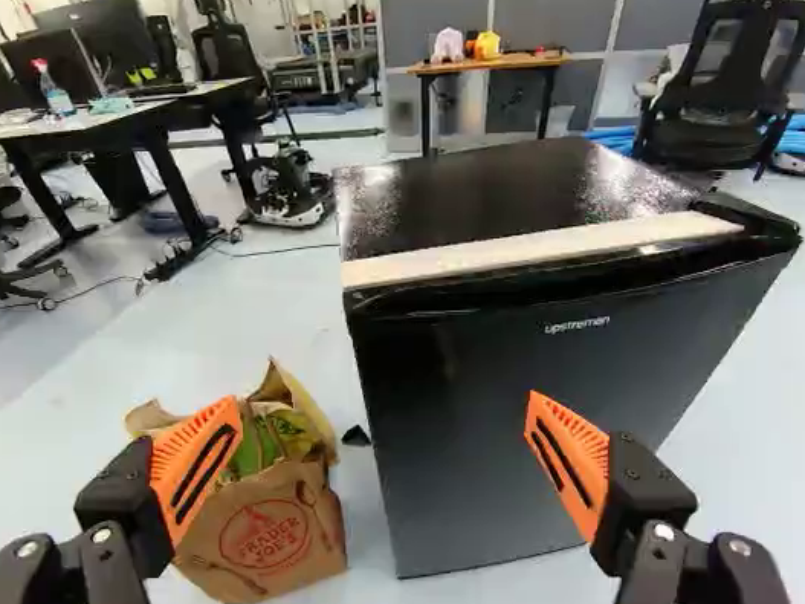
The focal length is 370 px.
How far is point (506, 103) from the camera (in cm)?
279.9
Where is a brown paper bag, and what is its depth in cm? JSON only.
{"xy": [265, 537], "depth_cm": 75.2}
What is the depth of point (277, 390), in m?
0.904
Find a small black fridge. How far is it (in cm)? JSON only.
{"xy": [556, 269], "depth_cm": 34.4}
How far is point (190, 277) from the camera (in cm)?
197.9
